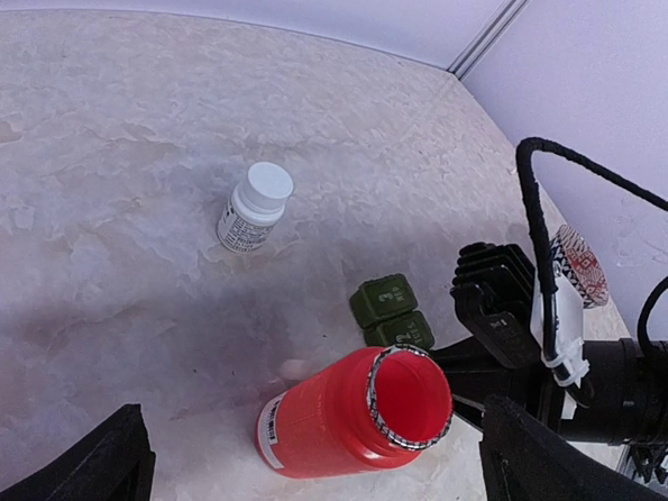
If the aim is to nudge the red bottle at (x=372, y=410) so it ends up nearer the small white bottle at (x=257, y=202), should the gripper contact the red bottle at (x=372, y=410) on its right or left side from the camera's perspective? right
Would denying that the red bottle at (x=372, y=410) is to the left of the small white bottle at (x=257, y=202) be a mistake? no
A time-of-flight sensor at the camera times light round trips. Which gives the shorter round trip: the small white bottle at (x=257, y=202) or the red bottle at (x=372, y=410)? the red bottle
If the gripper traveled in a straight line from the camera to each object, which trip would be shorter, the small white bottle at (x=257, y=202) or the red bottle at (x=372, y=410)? the red bottle
